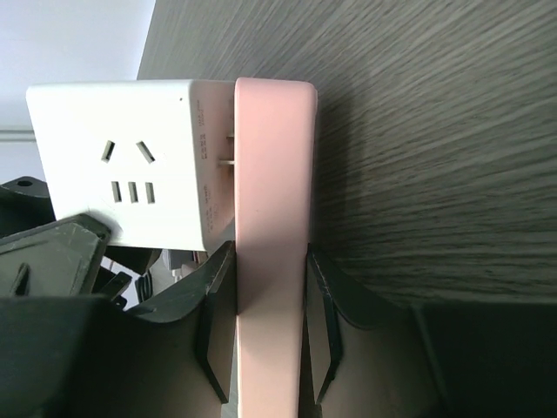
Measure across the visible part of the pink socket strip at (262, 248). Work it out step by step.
Physical size ≈ 2.6 cm
Opposite edges: (236, 248), (306, 248)
Apparent size = 306 − 236 = 70 px
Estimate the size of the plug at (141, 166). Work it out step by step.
Physical size ≈ 6.0 cm
Opposite edges: (43, 166), (228, 166)
Apparent size = 228 − 43 = 185 px
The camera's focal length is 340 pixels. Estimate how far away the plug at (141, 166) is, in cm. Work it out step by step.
Distance = focal length × physical size / apparent size = 340 × 6.0 / 185 = 11.0 cm
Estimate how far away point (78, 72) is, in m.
0.56
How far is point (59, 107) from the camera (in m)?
0.10
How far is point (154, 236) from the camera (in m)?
0.12
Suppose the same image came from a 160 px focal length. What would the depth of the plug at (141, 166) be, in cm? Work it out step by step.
Distance = focal length × physical size / apparent size = 160 × 6.0 / 185 = 5.2 cm
